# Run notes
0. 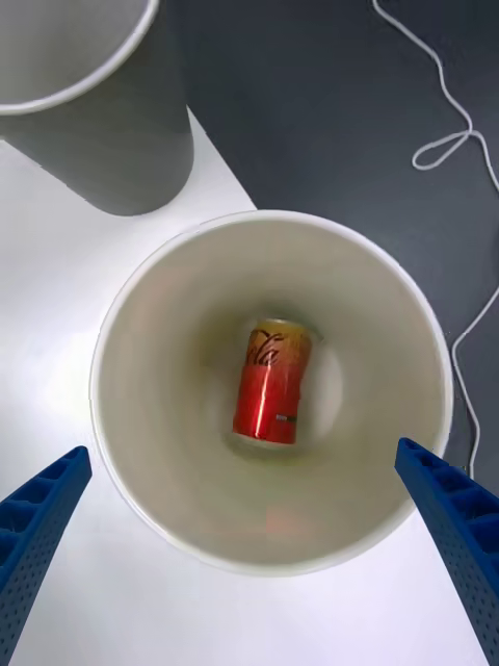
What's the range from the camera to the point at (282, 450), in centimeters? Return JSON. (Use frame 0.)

{"answer_cm": 44.2}

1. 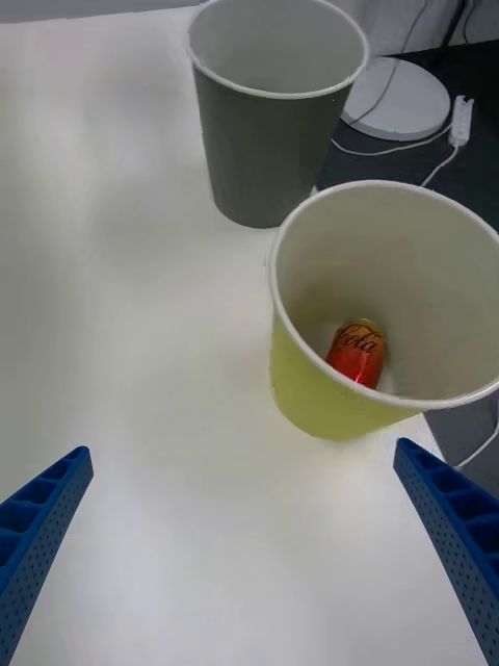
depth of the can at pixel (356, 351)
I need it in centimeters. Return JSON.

{"answer_cm": 45.7}

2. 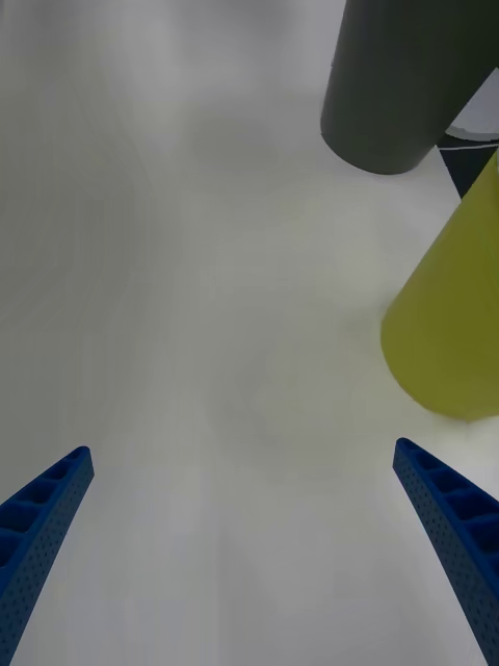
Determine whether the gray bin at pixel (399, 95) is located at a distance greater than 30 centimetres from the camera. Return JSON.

{"answer": true}

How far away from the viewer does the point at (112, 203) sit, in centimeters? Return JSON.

{"answer_cm": 46.5}

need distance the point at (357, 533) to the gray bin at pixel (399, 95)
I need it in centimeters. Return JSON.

{"answer_cm": 45.0}

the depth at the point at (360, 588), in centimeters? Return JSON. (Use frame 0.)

{"answer_cm": 43.1}

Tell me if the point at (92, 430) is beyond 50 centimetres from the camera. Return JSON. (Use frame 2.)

{"answer": false}

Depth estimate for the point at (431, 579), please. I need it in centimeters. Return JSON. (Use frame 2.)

{"answer_cm": 35.3}

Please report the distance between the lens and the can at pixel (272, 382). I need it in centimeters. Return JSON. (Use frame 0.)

{"answer_cm": 38.1}

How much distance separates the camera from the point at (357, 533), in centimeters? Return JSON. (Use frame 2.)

{"answer_cm": 36.0}

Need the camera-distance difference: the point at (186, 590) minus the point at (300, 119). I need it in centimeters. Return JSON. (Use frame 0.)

{"answer_cm": -83.0}

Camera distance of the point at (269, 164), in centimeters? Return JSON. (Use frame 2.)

{"answer_cm": 52.9}

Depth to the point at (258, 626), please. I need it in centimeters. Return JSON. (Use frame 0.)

{"answer_cm": 43.3}

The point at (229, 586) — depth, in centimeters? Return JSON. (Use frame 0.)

{"answer_cm": 44.0}

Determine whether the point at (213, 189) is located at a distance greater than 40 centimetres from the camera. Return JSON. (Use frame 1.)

{"answer": true}

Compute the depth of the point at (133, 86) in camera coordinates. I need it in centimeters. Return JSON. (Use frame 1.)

{"answer_cm": 77.0}

